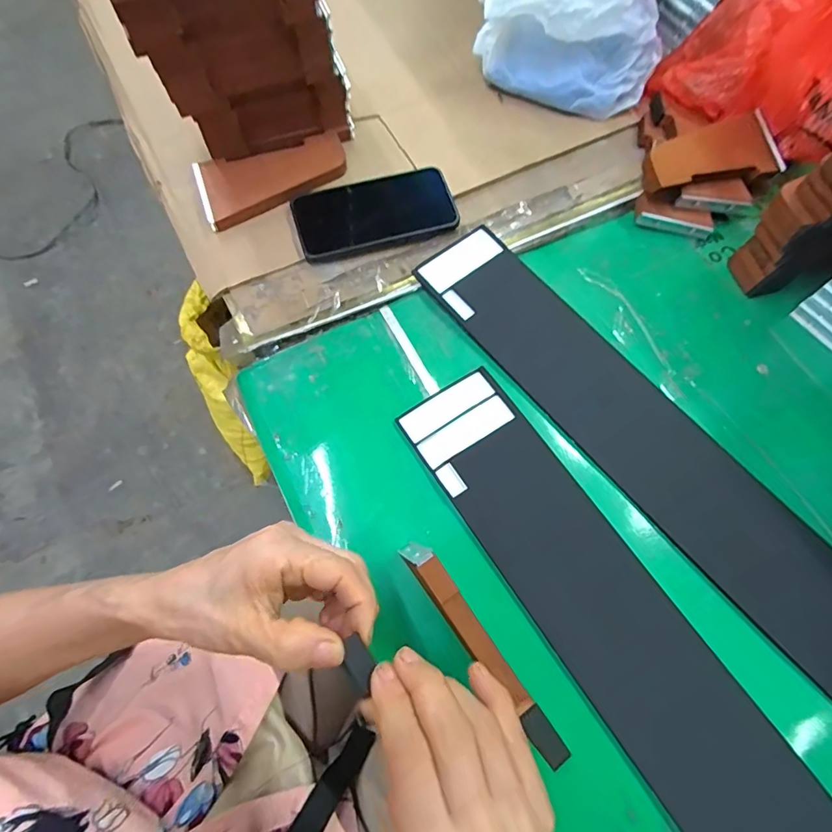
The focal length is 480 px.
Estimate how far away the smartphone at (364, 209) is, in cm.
48.9
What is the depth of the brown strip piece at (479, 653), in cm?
30.7
